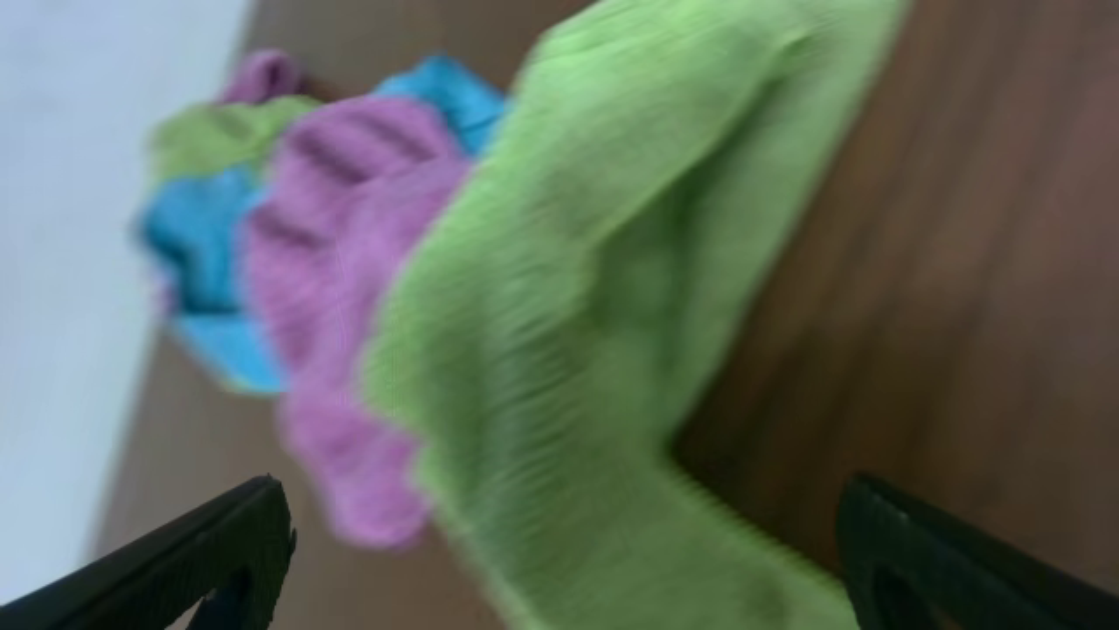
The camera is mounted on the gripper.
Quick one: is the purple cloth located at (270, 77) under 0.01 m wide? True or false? False
